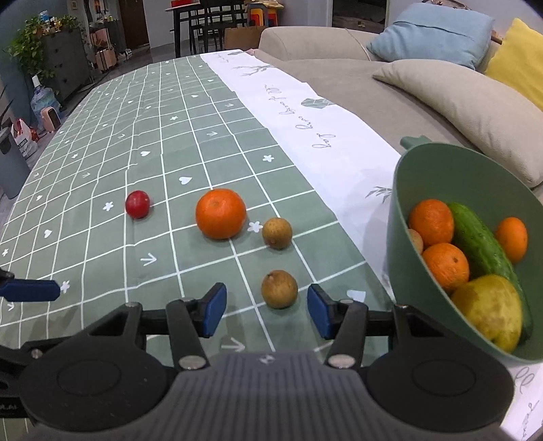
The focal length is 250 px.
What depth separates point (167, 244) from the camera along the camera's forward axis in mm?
212

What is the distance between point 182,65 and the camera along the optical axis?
2.167 ft

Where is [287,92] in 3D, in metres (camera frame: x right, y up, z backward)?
(0.035, 0.259, -0.433)

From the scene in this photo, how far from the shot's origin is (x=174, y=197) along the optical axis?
25.1 centimetres

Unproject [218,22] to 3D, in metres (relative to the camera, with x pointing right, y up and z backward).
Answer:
(-0.591, 2.440, -2.228)

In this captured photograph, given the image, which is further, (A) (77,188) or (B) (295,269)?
(A) (77,188)

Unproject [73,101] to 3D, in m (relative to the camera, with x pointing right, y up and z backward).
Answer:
(-2.261, 1.488, -2.014)

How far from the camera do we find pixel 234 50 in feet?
2.525

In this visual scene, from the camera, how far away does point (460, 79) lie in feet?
1.078

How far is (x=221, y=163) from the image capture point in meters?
0.287

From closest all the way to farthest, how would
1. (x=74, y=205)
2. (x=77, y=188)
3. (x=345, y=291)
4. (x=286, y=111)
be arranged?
(x=345, y=291), (x=74, y=205), (x=77, y=188), (x=286, y=111)

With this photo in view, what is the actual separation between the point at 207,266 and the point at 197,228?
0.043 meters

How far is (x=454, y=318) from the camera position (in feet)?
0.287

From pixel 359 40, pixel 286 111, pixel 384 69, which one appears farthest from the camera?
pixel 359 40

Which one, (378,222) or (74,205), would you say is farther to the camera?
(74,205)

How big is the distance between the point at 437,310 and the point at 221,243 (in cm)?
16.9

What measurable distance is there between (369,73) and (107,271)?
0.696 meters

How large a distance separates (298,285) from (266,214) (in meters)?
0.076

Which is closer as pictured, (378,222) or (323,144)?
(378,222)

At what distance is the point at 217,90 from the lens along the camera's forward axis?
46.1 centimetres

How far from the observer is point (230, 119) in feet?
1.189

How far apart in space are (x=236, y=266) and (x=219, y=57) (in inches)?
31.32

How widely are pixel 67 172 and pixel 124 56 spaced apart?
5.013 meters
